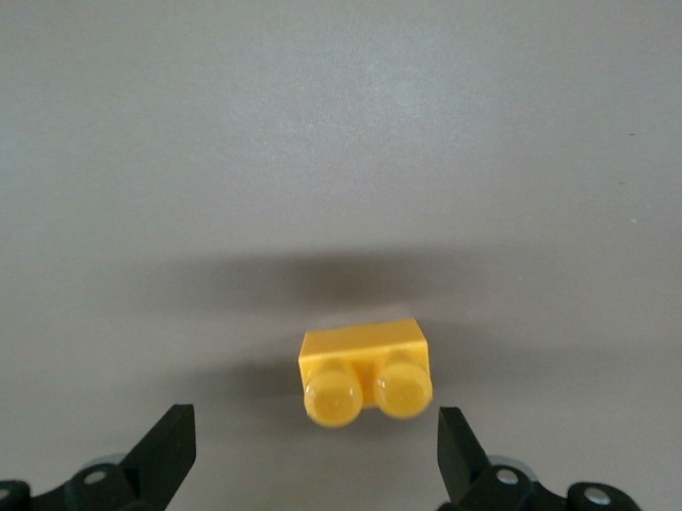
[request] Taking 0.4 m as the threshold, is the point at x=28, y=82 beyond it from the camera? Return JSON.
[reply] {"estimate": false}
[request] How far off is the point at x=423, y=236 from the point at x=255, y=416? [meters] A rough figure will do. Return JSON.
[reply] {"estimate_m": 0.14}
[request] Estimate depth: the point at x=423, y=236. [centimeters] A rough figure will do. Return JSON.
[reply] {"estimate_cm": 22}
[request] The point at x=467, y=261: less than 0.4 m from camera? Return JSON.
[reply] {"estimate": true}
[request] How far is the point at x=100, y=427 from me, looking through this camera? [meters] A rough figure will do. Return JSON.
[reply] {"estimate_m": 0.23}
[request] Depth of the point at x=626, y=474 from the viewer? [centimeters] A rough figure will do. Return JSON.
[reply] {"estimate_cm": 24}
